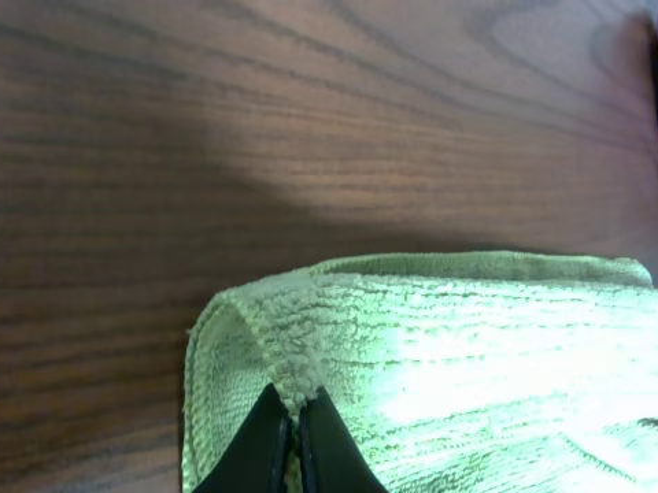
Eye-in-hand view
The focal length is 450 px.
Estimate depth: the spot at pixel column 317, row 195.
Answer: 153 mm
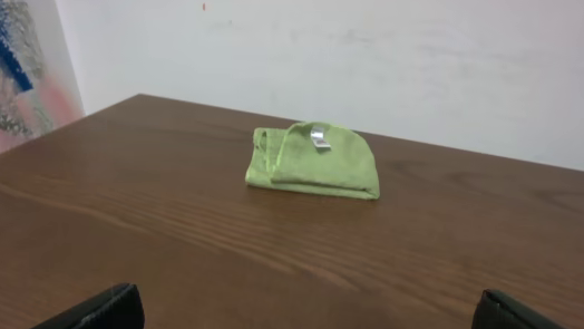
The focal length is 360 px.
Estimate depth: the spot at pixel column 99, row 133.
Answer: 587 mm
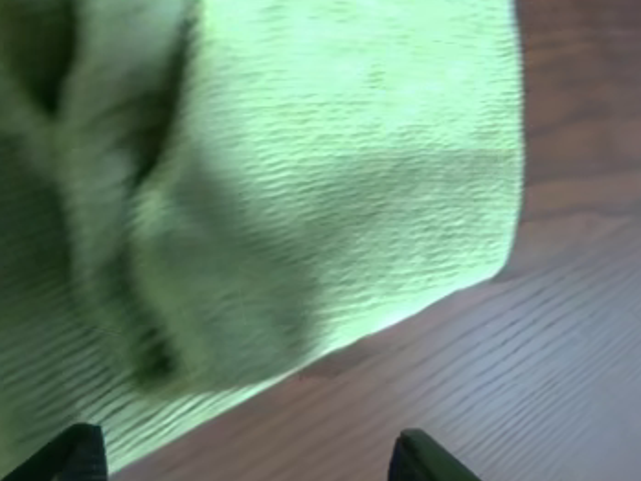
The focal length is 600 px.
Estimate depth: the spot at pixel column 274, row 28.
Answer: 120 mm
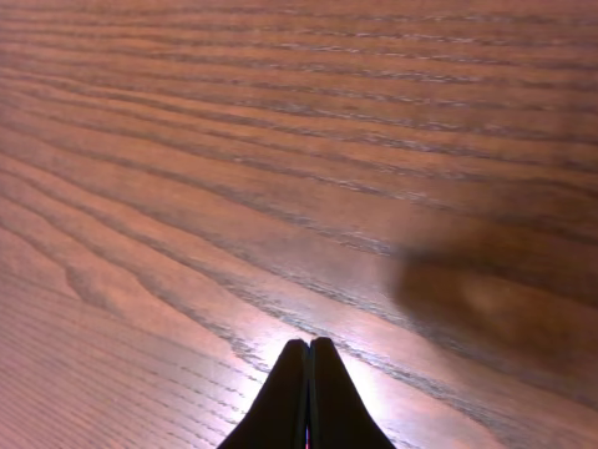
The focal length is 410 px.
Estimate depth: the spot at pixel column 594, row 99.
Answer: 99 mm
